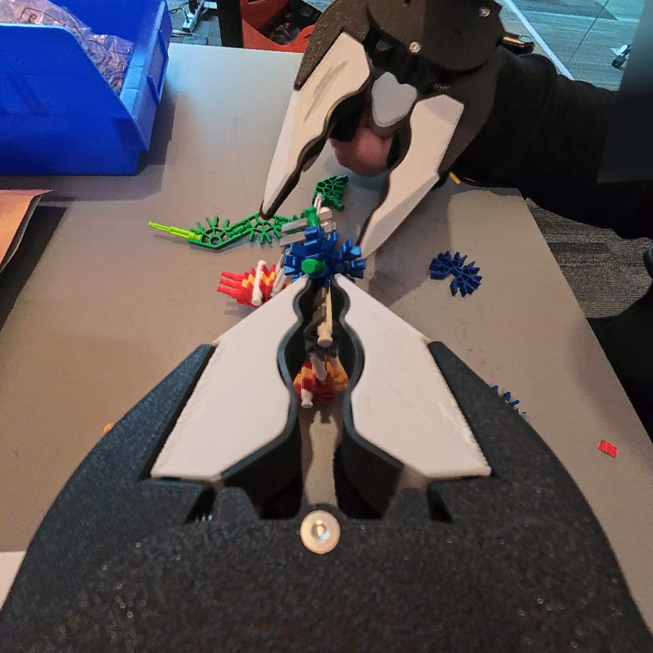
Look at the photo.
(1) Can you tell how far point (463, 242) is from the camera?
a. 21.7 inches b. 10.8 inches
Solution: b. 10.8 inches
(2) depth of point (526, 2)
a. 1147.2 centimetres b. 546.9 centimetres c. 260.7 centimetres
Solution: c. 260.7 centimetres
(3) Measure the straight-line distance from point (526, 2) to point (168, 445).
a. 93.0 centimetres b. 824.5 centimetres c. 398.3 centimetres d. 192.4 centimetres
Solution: c. 398.3 centimetres
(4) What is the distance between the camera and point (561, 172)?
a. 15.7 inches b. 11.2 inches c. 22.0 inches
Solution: b. 11.2 inches
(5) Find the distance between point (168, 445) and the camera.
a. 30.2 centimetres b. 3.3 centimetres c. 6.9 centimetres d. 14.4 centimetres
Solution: c. 6.9 centimetres
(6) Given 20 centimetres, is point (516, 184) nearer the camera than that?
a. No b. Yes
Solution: a. No
